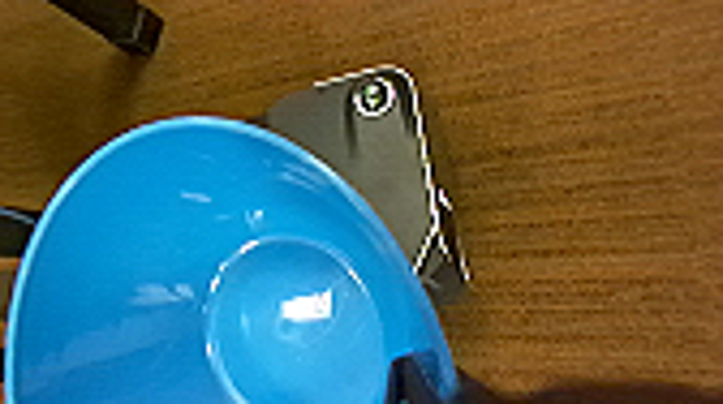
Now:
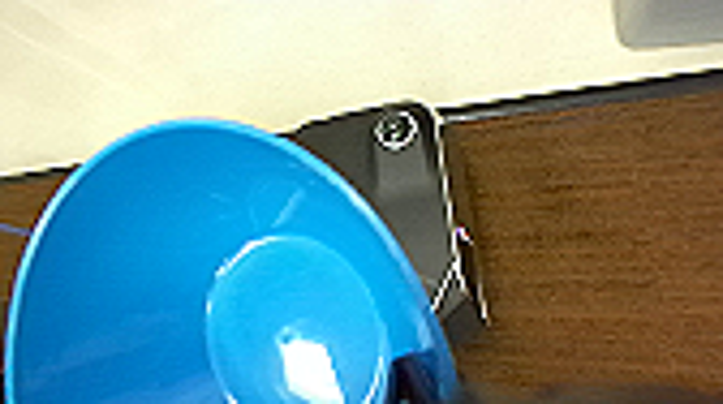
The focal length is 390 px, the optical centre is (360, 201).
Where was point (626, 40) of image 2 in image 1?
out of view
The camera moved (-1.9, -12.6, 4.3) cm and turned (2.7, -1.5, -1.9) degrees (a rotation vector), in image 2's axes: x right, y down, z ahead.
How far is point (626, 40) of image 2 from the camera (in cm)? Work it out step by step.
Match in image 1: out of view, so can't triangulate
Depth by eye ~ 74.6 cm
